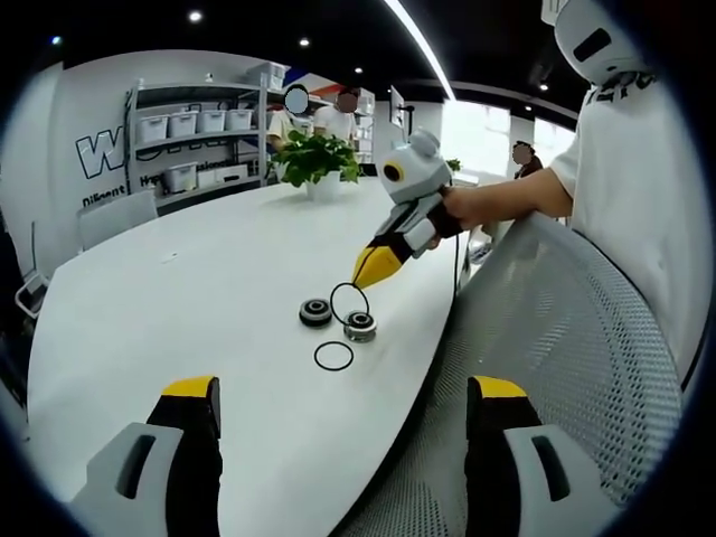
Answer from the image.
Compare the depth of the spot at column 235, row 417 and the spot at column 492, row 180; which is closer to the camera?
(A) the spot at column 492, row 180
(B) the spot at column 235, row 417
B
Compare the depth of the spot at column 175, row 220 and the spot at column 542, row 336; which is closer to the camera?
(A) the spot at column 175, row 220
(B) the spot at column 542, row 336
B
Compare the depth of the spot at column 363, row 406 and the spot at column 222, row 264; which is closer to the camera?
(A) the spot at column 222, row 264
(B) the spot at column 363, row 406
B
